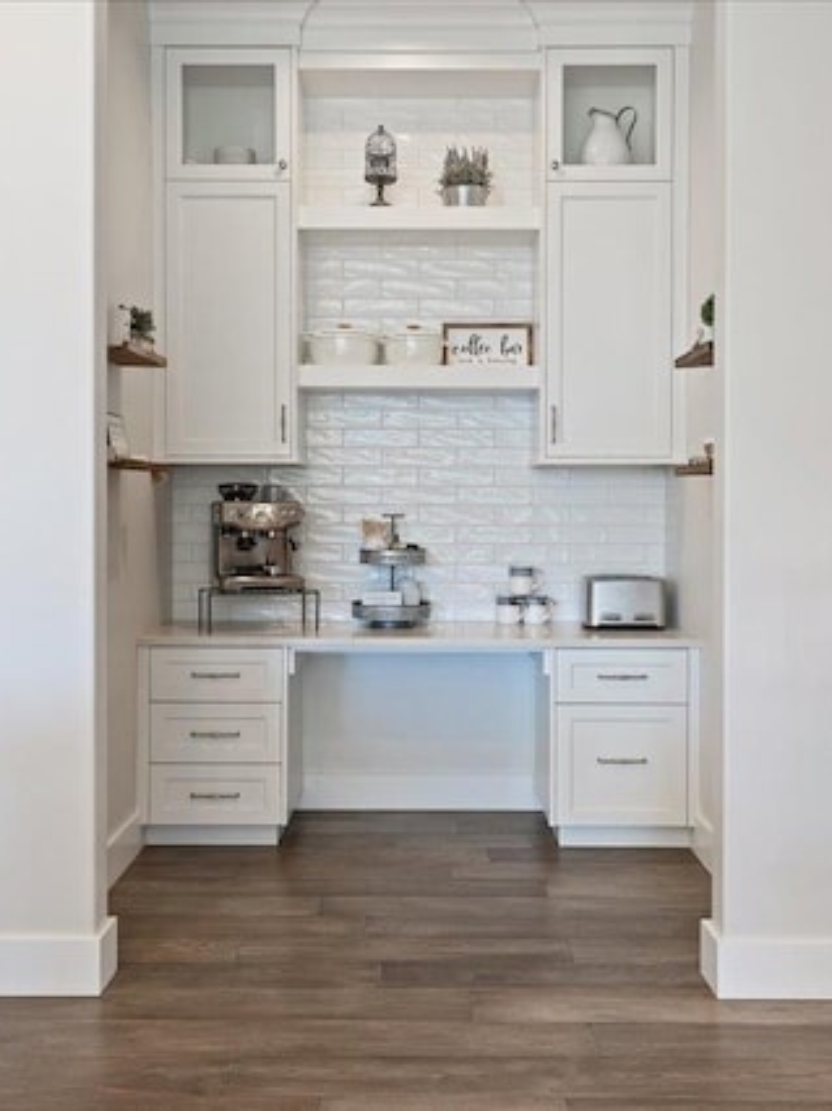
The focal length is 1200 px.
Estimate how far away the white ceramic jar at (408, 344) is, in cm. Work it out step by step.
Edges: (381, 343), (443, 343)
True span ≈ 24.4 cm
Span in the image = 443 - 381 = 62 px
Distance = focal length · true span / span in the image = 1200 · 24.4 / 62 = 472.3 cm
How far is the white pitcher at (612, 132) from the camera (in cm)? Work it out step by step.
Edges: (606, 109), (606, 166)
True span ≈ 21.9 cm
Span in the image = 166 - 109 = 57 px
Distance = focal length · true span / span in the image = 1200 · 21.9 / 57 = 461.1 cm
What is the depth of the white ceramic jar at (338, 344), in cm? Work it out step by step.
Edges: (304, 344), (380, 344)
True span ≈ 29.8 cm
Span in the image = 380 - 304 = 76 px
Distance = focal length · true span / span in the image = 1200 · 29.8 / 76 = 470.5 cm
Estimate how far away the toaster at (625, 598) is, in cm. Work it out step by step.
Edges: (584, 602), (667, 602)
True span ≈ 31.8 cm
Span in the image = 667 - 584 = 83 px
Distance = focal length · true span / span in the image = 1200 · 31.8 / 83 = 459.8 cm
